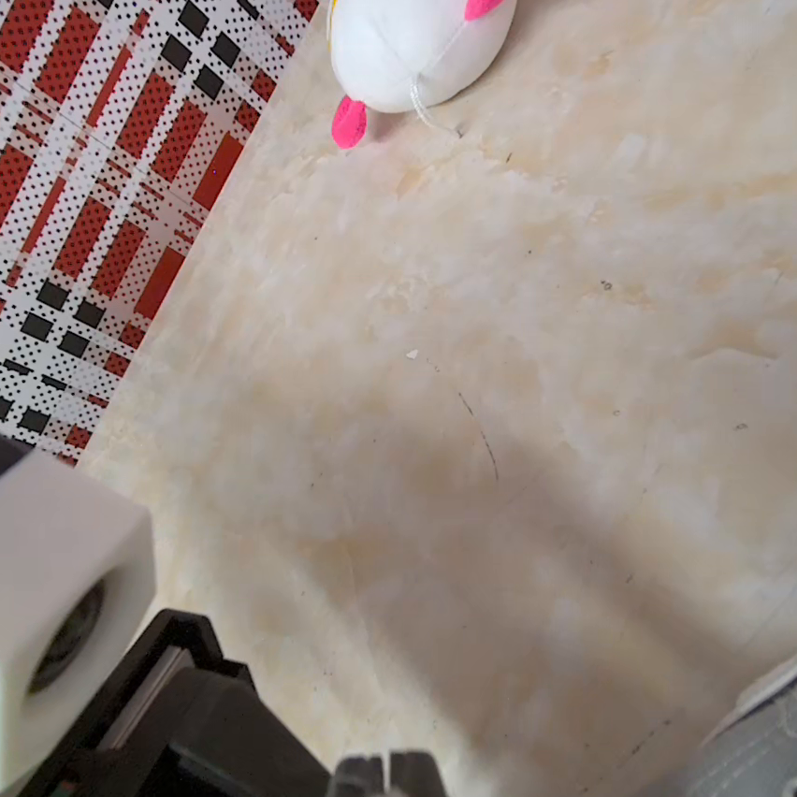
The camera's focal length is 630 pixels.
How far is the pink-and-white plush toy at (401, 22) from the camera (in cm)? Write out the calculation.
Actual span ≈ 9.3 cm
Edge pixels: (328, 22), (512, 22)
Apparent span = 512 - 328 = 184 px
Distance = focal length · actual span / apparent span = 630 · 9.3 / 184 = 31.8 cm
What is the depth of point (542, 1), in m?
0.33
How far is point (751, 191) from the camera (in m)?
0.22
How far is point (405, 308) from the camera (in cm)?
32.8
